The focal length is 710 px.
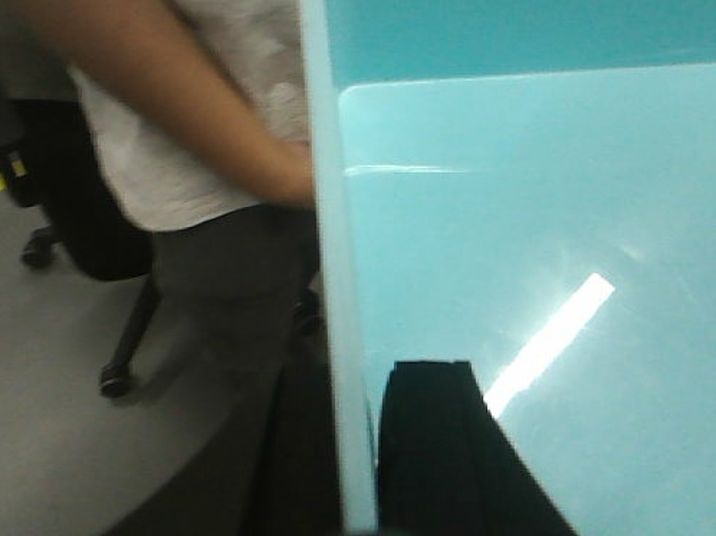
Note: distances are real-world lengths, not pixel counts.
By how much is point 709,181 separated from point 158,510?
192 mm

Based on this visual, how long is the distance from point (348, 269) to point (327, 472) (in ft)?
0.113

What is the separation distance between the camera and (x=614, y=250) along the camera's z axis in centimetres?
20.6

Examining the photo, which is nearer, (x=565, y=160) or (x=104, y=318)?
(x=565, y=160)

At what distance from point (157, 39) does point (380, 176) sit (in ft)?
0.932

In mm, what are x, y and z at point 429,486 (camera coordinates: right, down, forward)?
(8, 25, 83)

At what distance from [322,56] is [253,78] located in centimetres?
39.8

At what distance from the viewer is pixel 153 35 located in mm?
434

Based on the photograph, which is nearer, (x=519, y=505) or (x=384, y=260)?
(x=519, y=505)

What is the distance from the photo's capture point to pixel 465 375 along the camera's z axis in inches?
4.11

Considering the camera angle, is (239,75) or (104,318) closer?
(239,75)

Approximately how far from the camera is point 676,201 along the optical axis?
0.211 metres

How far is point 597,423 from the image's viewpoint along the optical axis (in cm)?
19.1

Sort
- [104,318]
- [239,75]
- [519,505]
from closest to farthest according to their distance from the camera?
[519,505]
[239,75]
[104,318]

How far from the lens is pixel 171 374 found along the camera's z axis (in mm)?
1317

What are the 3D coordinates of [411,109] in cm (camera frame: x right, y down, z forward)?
(1.7, -5.0, 22.1)

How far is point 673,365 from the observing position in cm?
19.8

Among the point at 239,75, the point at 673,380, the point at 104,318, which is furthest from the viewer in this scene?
the point at 104,318

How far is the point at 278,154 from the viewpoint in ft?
1.720

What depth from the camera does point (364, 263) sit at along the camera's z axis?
207 mm

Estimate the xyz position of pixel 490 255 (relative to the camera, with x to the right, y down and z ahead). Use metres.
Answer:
(0.038, -0.004, 0.205)

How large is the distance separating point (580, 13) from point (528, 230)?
6.9 centimetres

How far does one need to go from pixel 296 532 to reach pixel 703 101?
200 mm
